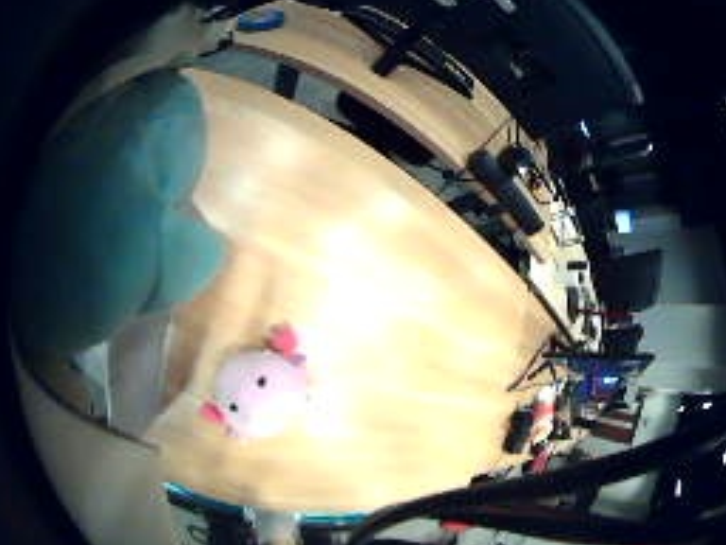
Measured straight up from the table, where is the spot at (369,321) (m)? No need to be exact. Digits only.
0.00
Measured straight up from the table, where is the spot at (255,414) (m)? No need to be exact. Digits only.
0.09
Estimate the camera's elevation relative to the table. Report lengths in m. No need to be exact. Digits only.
0.35
